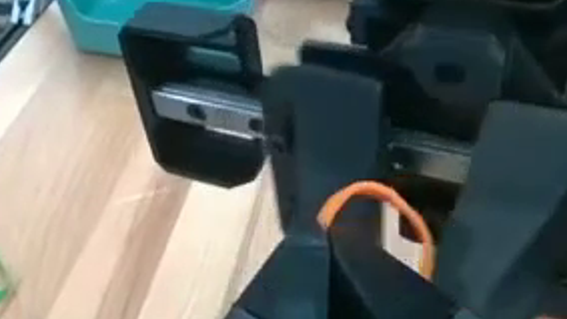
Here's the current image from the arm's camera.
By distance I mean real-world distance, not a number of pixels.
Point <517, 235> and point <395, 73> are 5.1 centimeters apart.
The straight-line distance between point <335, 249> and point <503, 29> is 8.6 centimeters.
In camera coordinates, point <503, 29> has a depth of 15.4 centimeters.
